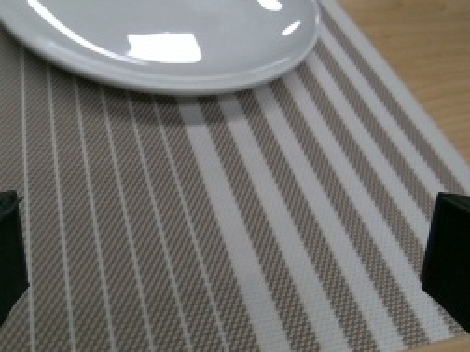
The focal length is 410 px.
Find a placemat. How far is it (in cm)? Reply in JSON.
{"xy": [165, 257], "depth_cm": 15.9}
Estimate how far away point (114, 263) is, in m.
0.155
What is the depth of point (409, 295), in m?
0.166
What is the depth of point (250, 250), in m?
0.167
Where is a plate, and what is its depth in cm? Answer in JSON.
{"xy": [155, 15], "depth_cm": 25.2}
